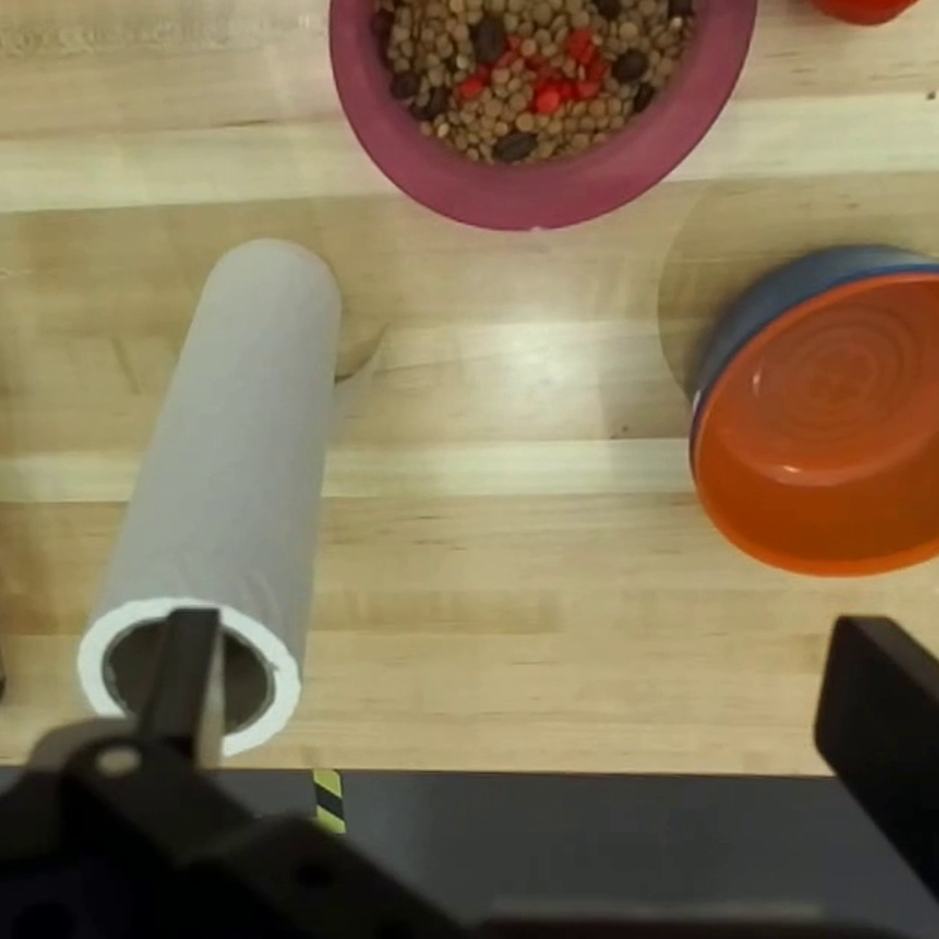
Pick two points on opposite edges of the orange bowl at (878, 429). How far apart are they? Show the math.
Actual size ≈ 11.9 cm
Opposite edges: (880, 245), (880, 572)
Size in pixels = 572 - 245 = 327 px
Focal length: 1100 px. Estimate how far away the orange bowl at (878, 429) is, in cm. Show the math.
Depth = focal length * actual size / size in pixels = 1100 * 11.9 / 327 = 40.0 cm
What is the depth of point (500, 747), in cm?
55.4
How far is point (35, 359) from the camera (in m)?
0.44
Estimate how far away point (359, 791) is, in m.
2.07
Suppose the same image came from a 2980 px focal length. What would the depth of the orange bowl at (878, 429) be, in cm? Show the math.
Depth = focal length * actual size / size in pixels = 2980 * 11.9 / 327 = 108.4 cm
